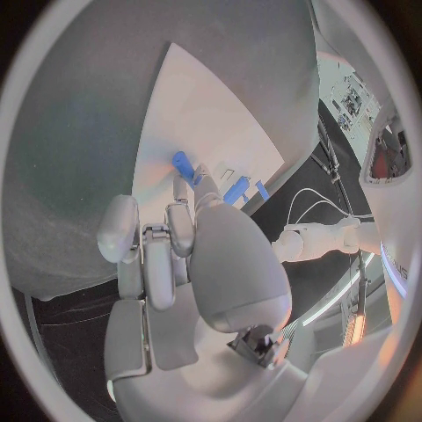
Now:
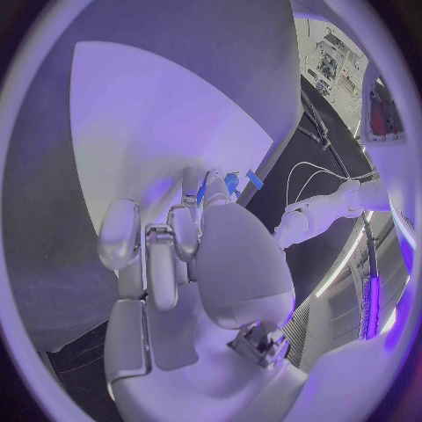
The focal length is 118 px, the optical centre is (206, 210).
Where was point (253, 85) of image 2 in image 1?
[274, 113]
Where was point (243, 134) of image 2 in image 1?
[258, 149]
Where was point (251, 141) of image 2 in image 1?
[265, 156]
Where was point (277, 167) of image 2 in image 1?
[285, 187]
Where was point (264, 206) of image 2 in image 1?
[266, 220]
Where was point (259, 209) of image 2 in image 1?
[261, 222]
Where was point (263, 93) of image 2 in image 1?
[281, 120]
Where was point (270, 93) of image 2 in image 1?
[287, 121]
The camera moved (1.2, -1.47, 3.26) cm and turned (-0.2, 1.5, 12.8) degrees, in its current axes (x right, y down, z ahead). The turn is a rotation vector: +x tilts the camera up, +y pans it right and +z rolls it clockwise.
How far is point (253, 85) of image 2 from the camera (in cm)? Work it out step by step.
In image 1: (274, 113)
Lens distortion: too large to triangulate
Depth ≈ 10.3 cm
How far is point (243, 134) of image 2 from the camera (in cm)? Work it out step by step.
In image 1: (258, 149)
Lens distortion: too large to triangulate
Depth ≈ 15.2 cm
